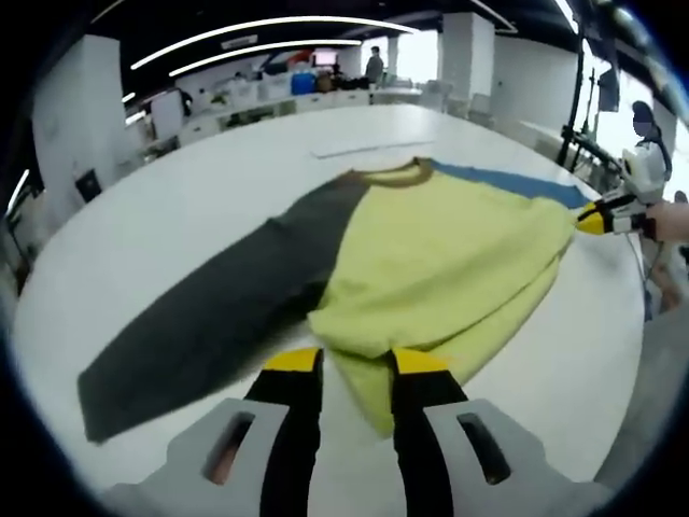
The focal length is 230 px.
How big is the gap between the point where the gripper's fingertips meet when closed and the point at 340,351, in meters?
0.015

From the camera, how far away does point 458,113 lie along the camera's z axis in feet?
8.855

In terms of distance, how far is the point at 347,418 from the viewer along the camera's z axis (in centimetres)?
10.4

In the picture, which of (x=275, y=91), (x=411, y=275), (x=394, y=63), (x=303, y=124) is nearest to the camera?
(x=411, y=275)

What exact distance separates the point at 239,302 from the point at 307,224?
0.105 meters

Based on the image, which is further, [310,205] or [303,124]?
[303,124]

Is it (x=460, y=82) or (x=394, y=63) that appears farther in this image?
(x=394, y=63)

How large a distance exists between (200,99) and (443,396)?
21.190ft

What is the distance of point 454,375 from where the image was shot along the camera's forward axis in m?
0.113

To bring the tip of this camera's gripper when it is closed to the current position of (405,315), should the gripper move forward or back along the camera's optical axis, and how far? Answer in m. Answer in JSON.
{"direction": "forward", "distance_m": 0.021}

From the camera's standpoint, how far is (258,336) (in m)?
0.139

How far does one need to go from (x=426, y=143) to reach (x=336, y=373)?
493 mm

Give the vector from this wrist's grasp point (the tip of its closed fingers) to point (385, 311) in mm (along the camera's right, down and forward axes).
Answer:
(24, -11, 23)

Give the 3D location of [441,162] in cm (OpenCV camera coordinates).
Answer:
(16.0, -16.5, 37.4)

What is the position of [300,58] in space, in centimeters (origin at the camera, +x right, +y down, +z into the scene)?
(-135.2, -490.3, 412.3)

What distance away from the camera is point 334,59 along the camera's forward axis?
3.686 metres

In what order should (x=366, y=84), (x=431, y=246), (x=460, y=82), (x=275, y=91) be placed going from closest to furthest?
(x=431, y=246)
(x=275, y=91)
(x=366, y=84)
(x=460, y=82)

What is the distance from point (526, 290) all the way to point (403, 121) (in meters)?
0.679

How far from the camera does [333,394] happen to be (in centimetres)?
11.5

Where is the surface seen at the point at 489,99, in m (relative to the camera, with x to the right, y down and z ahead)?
(2.158, -2.436, 2.562)

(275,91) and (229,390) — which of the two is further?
(275,91)

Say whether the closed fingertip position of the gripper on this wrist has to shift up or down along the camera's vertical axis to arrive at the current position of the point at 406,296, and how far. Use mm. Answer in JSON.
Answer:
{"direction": "up", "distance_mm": 19}

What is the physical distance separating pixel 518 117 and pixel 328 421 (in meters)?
5.052

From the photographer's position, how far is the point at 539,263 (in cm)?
17.4

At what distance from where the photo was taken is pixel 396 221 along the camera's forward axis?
0.230m

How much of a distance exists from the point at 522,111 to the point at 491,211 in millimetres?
4749

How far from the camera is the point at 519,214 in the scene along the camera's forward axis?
0.785ft
